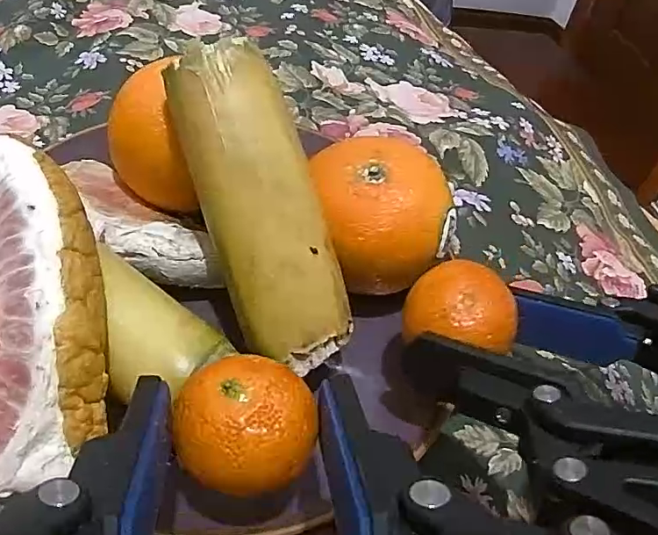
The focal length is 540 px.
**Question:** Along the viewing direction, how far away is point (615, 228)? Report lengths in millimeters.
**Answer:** ~317 millimeters.

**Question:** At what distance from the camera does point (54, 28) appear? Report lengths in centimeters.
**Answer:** ~31.4 centimeters.

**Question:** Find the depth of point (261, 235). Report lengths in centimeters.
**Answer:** ~15.8 centimeters.

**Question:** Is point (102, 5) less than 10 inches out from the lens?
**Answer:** No.

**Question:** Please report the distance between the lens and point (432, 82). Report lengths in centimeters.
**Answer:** ~36.8 centimeters.

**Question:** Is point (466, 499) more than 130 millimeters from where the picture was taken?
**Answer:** No.

